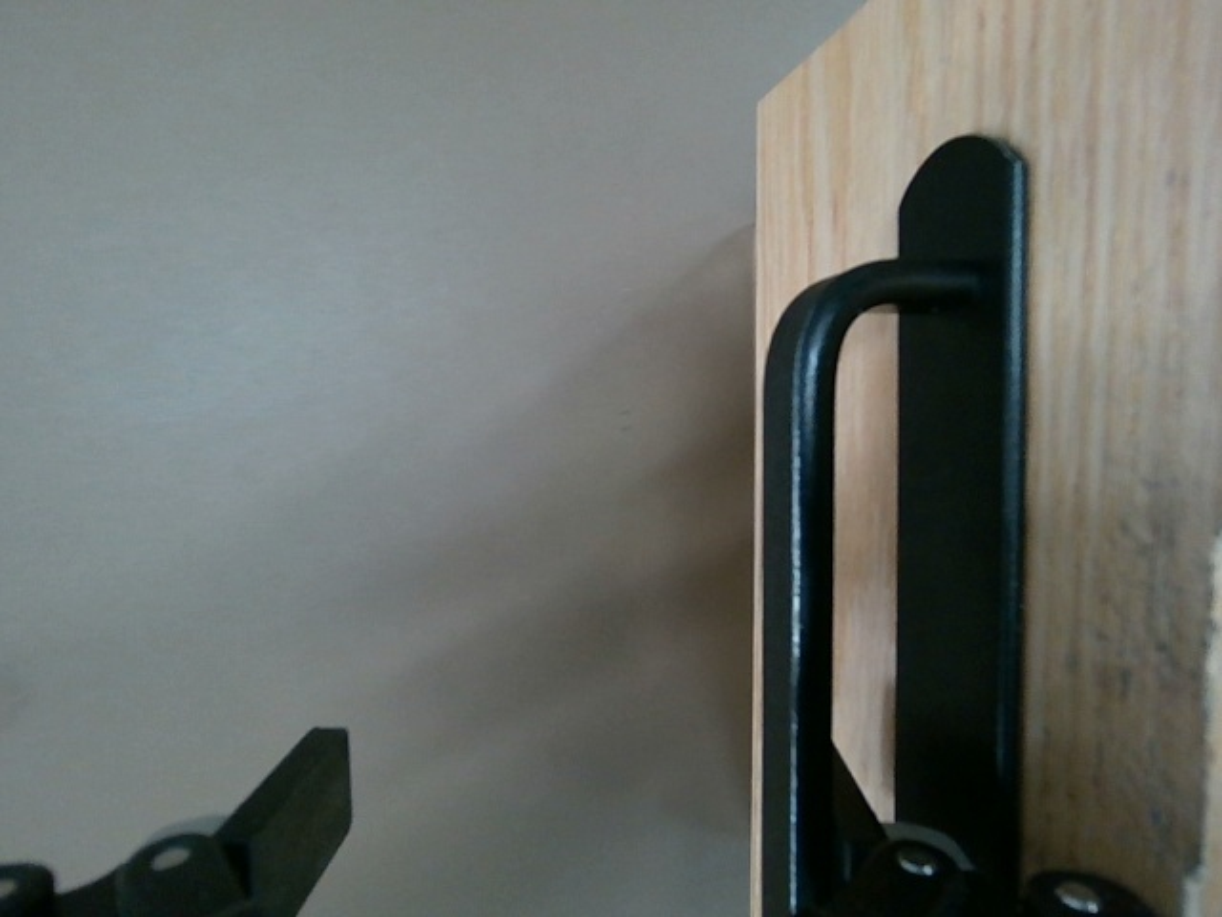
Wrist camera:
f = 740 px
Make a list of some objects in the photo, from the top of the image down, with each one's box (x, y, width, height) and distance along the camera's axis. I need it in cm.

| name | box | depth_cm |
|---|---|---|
| wooden door | [756, 0, 466, 917] | 9.9 |
| black door handle | [760, 138, 265, 779] | 11.6 |

